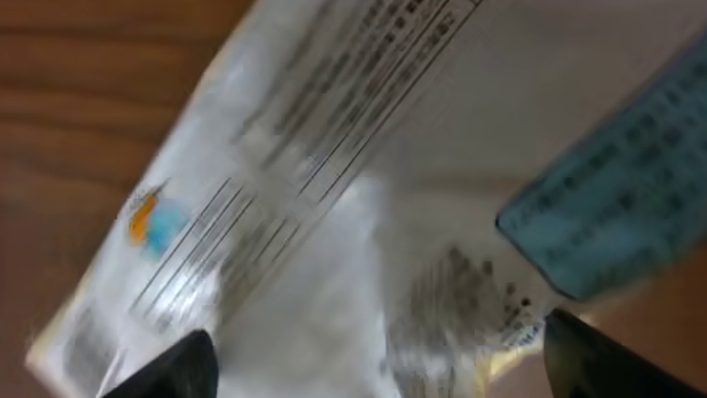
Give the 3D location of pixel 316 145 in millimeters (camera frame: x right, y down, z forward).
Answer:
(-11, -16, 130)

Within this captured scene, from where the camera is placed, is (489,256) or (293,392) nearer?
(489,256)

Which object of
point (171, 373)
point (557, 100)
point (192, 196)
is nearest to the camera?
point (171, 373)

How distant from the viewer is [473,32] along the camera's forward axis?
11.5cm

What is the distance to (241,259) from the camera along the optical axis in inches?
5.69

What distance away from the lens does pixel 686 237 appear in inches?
4.69

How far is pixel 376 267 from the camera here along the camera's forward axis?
13.6 centimetres

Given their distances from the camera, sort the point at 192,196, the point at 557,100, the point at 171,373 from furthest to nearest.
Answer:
the point at 192,196, the point at 557,100, the point at 171,373

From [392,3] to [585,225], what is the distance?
0.276ft

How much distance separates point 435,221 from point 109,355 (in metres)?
0.140

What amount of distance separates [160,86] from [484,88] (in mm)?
99

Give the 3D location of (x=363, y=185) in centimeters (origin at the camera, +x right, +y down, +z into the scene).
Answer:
(0.3, -0.4, 13.1)

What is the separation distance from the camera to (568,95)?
11.5 centimetres

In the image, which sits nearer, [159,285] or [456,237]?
[456,237]

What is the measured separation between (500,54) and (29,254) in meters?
0.181

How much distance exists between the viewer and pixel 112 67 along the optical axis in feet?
0.449

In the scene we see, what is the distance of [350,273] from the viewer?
0.455 ft

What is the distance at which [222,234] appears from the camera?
14.4 cm

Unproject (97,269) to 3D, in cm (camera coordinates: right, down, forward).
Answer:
(-9.5, 2.6, 16.0)

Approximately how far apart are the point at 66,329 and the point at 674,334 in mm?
219

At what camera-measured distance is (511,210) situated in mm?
125

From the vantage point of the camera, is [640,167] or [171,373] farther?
[640,167]

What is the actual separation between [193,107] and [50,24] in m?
0.053
